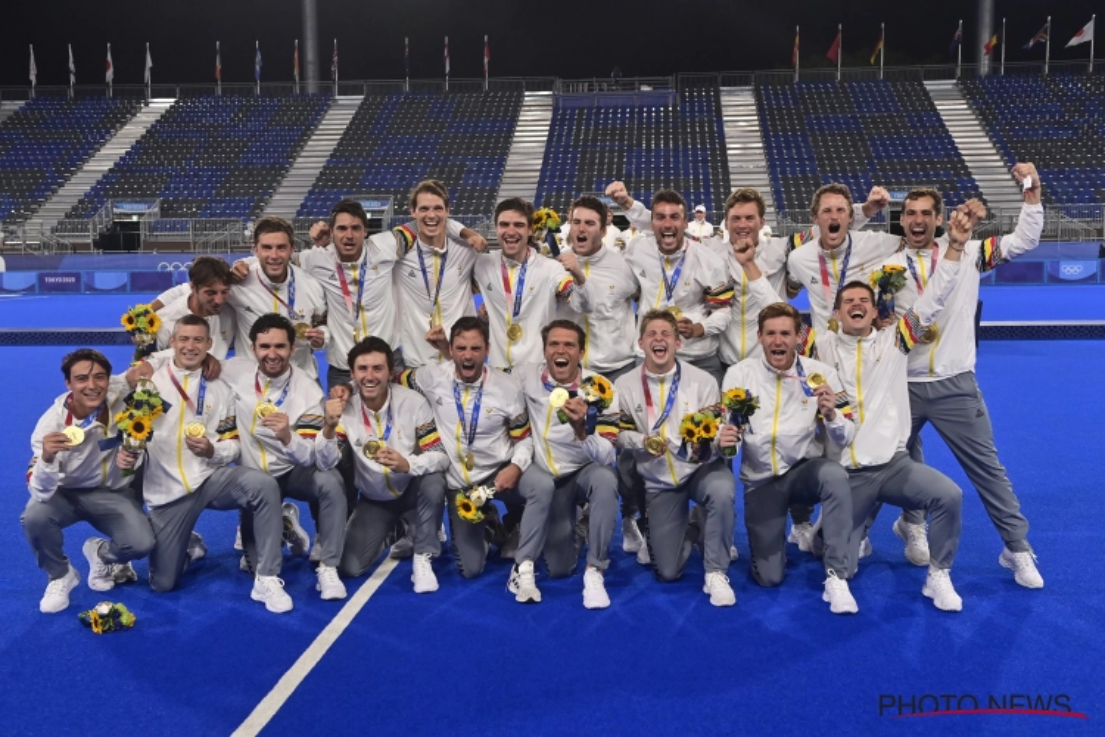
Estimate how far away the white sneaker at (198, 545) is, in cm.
593.4
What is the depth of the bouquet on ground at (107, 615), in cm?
480.9
